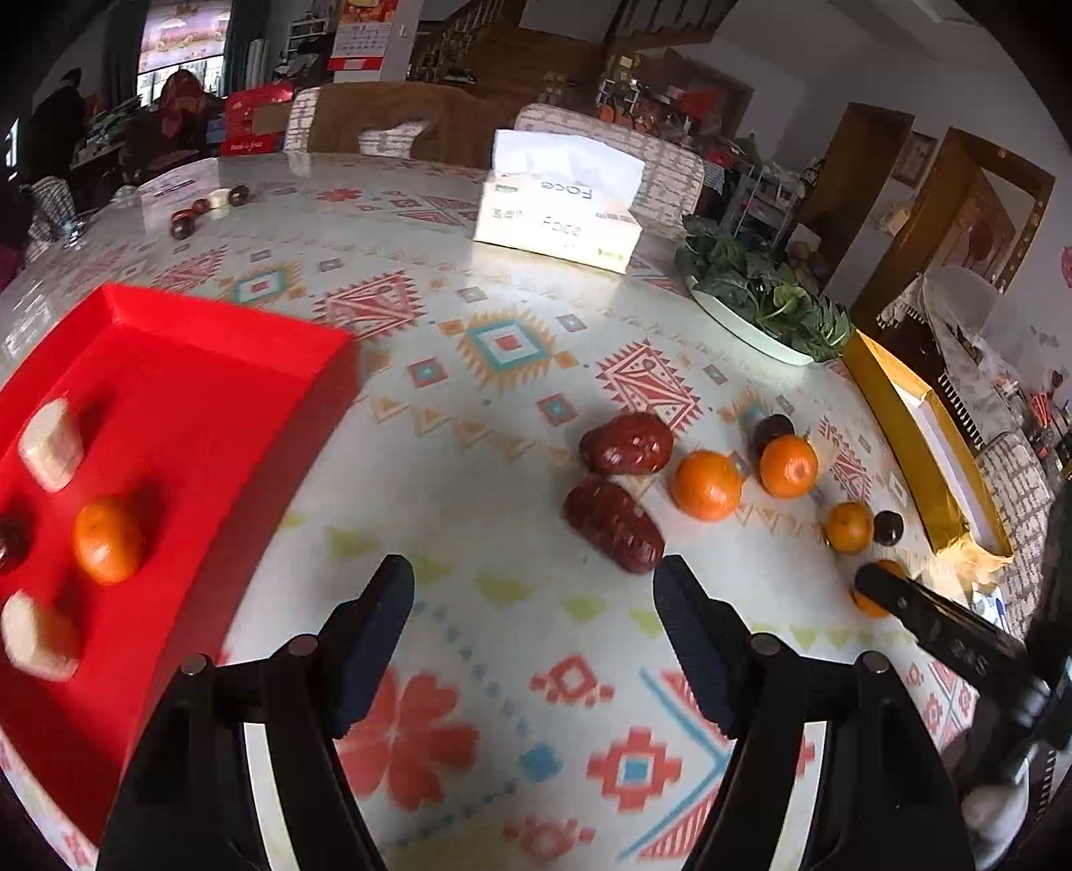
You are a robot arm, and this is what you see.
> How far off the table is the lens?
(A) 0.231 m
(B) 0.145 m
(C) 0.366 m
B
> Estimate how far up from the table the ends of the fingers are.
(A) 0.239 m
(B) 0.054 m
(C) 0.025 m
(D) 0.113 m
C
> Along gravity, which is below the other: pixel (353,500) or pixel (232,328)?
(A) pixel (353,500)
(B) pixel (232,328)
A
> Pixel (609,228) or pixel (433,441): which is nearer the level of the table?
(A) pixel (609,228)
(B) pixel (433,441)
B
